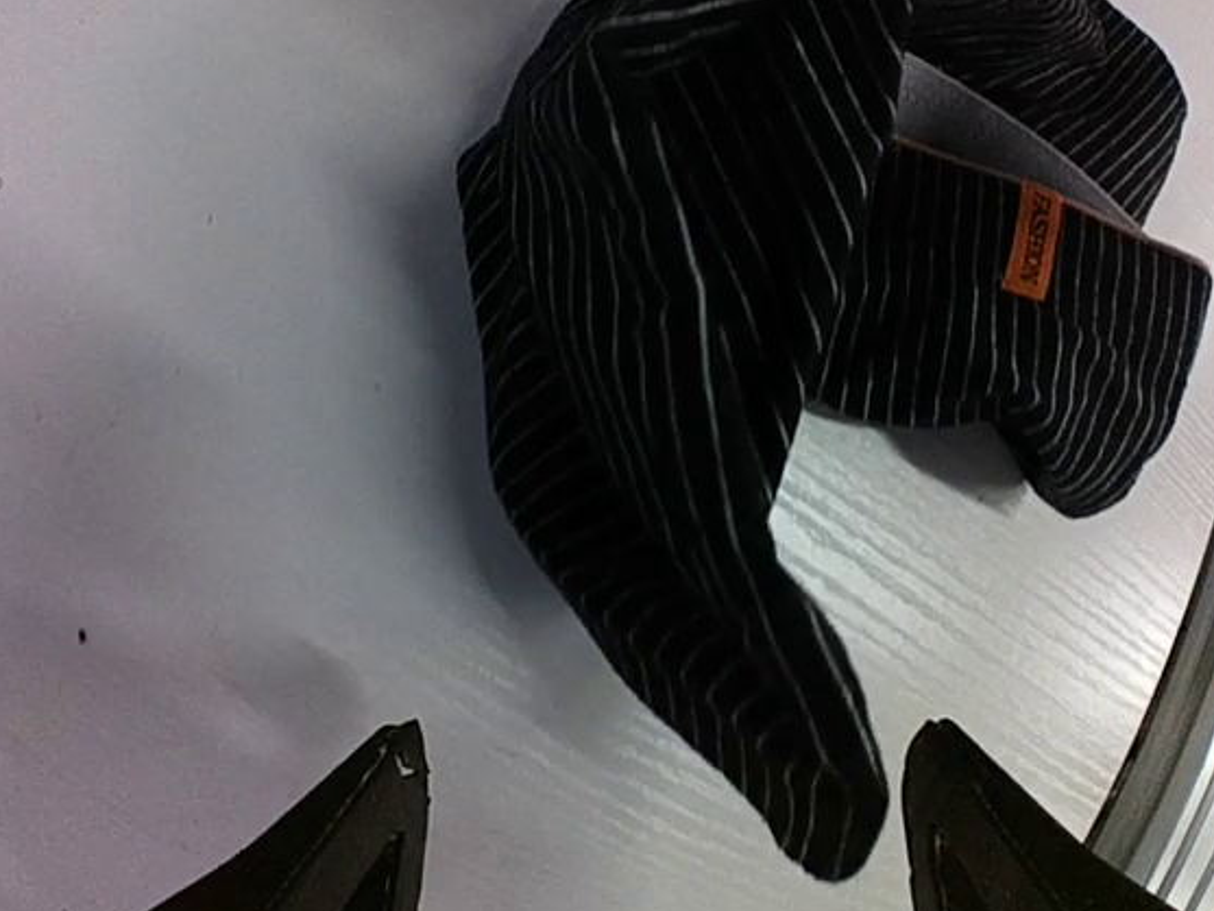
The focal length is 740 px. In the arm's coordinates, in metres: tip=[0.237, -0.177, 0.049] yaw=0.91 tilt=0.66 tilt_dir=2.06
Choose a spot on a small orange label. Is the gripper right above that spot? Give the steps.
Small orange label: pixel (1040, 214)
Where the gripper would land: (594, 691)
Gap right in the image ≈ 0.091 m
Gap up in the image ≈ 0.098 m
Image right, in the arm's axes = (cos(yaw), sin(yaw)) = (cos(0.91), sin(0.91)) = (0.614, 0.790)
Image up, in the arm's axes = (-sin(yaw), cos(yaw)) = (-0.790, 0.614)
Move = gap right × image right + gap up × image up = 0.091 × (0.614, 0.790) + 0.098 × (-0.790, 0.614) = (-0.022, 0.132) m
Target = tip + move = (0.237, -0.177) + (-0.022, 0.132) = (0.215, -0.045) m
Length of the move = √((-0.022)² + 0.132²) = 0.134 m
Lined up (within 0.02 m)? 0.134 ≥ 0.02, so no
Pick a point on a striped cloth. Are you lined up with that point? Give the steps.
Striped cloth: pixel (724, 155)
Where the gripper would land: (594, 691)
Gap right in the image ≈ 0.009 m
Gap up in the image ≈ 0.089 m
Image right, in the arm's axes = (cos(yaw), sin(yaw)) = (cos(0.91), sin(0.91)) = (0.614, 0.790)
Image up, in the arm's axes = (-sin(yaw), cos(yaw)) = (-0.790, 0.614)
Move = gap right × image right + gap up × image up = 0.009 × (0.614, 0.790) + 0.089 × (-0.790, 0.614) = (-0.065, 0.062) m
Target = tip + move = (0.237, -0.177) + (-0.065, 0.062) = (0.172, -0.115) m
Length of the move = √((-0.065)² + 0.062²) = 0.090 m
Lined up (within 0.02 m)? 0.090 ≥ 0.02, so no
